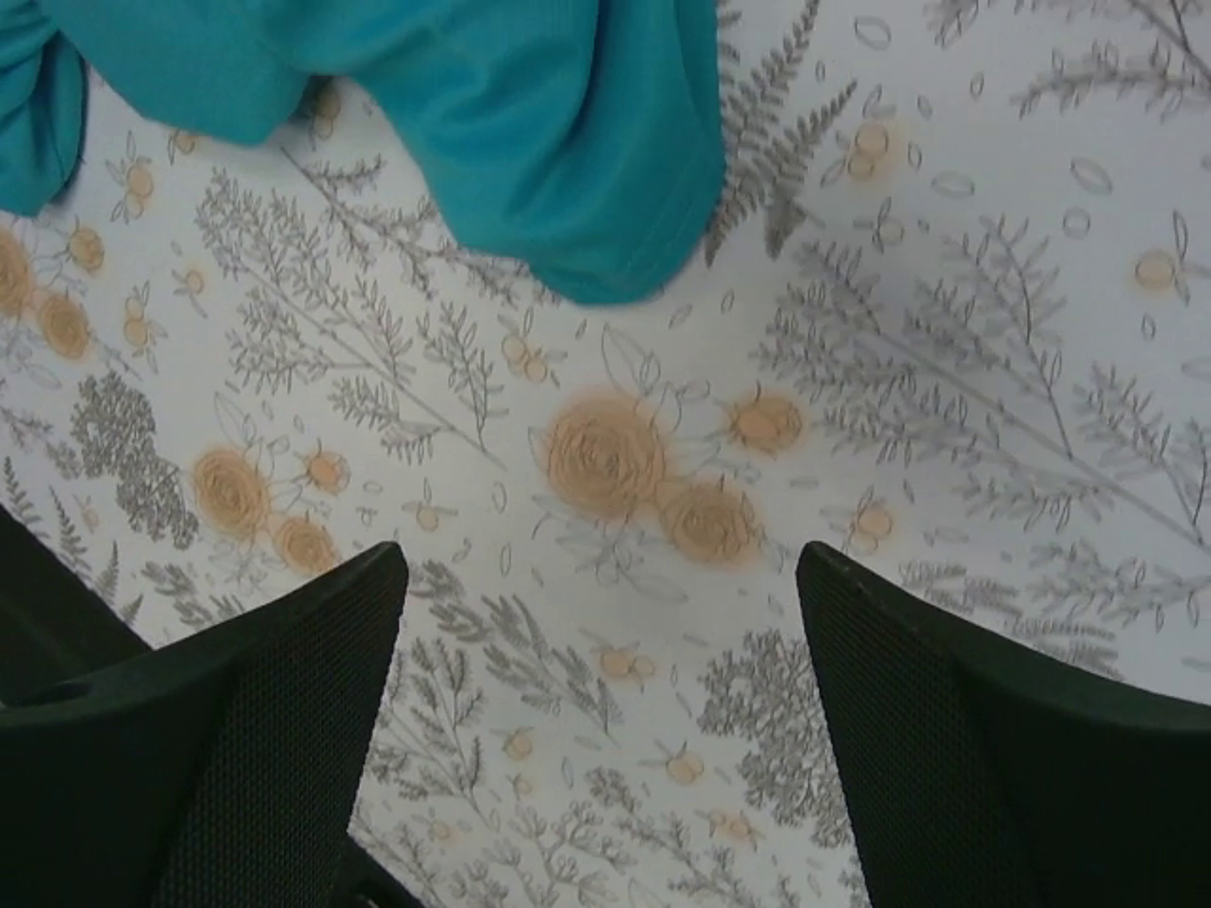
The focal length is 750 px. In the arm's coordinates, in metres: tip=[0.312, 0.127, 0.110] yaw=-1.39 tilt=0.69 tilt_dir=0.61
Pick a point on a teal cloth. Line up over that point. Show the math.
Teal cloth: at (557, 122)
Where the gripper would land: (703, 448)
Offset right in the picture ≈ -0.033 m
Offset up in the picture ≈ 0.093 m
Picture right, in the arm's axes = (cos(yaw), sin(yaw)) = (cos(-1.39), sin(-1.39)) = (0.180, -0.984)
Picture up, in the arm's axes = (-sin(yaw), cos(yaw)) = (0.984, 0.180)
Move = offset right × picture right + offset up × picture up = -0.033 × (0.180, -0.984) + 0.093 × (0.984, 0.180) = (0.086, 0.049) m
Target = tip + move = (0.312, 0.127) + (0.086, 0.049) = (0.398, 0.176) m
Length of the move = √(0.086² + 0.049²) = 0.099 m
Already lined up (within 0.02 m)? 0.099 ≥ 0.02, so no
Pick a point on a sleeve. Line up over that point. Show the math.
Sleeve: at (40, 65)
Where the gripper would land: (703, 448)
Offset right in the picture ≈ -0.247 m
Offset up in the picture ≈ 0.128 m
Picture right, in the arm's axes = (cos(yaw), sin(yaw)) = (cos(-1.39), sin(-1.39)) = (0.180, -0.984)
Picture up, in the arm's axes = (-sin(yaw), cos(yaw)) = (0.984, 0.180)
Move = offset right × picture right + offset up × picture up = -0.247 × (0.180, -0.984) + 0.128 × (0.984, 0.180) = (0.081, 0.266) m
Target = tip + move = (0.312, 0.127) + (0.081, 0.266) = (0.393, 0.393) m
Length of the move = √(0.081² + 0.266²) = 0.278 m
Already lined up (within 0.02 m)? 0.278 ≥ 0.02, so no
